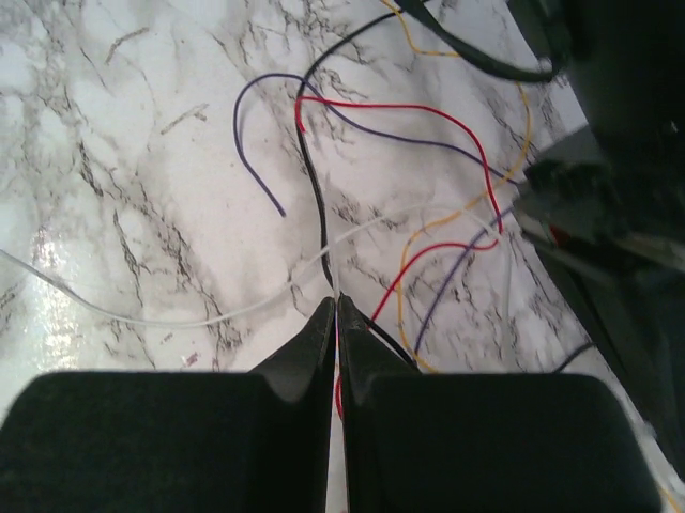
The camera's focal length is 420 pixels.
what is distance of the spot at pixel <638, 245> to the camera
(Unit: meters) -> 0.085 meters.
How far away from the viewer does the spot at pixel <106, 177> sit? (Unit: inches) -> 7.9 inches.
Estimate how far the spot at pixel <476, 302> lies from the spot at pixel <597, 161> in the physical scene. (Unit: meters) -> 0.127 meters.
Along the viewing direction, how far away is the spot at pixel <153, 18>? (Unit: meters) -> 0.228 meters.
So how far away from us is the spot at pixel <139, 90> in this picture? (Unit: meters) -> 0.215 meters.
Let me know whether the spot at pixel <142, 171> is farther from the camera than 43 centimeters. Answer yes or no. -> No.
